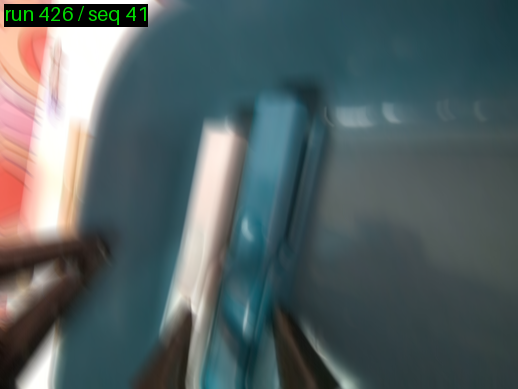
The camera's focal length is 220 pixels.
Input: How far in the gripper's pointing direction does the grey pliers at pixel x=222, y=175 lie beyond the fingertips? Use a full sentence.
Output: Moving straight along its axis, the tool tip reaches the level of the grey pliers at pixel x=222, y=175 after 4.3 cm.
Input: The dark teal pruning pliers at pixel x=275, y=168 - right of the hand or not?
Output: Yes
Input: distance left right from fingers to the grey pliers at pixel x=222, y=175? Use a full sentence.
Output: To line the gripper up with the grey pliers at pixel x=222, y=175, it needs to move 0.7 cm left.
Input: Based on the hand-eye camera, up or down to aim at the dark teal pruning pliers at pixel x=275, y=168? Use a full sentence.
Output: In the camera picture, the vertical way to aim at the dark teal pruning pliers at pixel x=275, y=168 is up.
